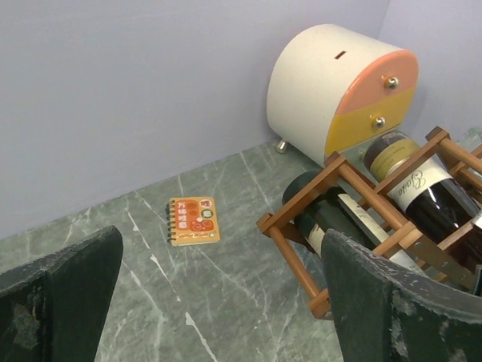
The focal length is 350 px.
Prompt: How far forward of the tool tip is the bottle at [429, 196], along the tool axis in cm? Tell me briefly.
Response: Approximately 19.4cm.

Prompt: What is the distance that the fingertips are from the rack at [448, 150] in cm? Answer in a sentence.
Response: It's 38.4cm.

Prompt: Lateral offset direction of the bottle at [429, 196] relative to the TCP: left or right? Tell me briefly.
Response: From what I can see, right.

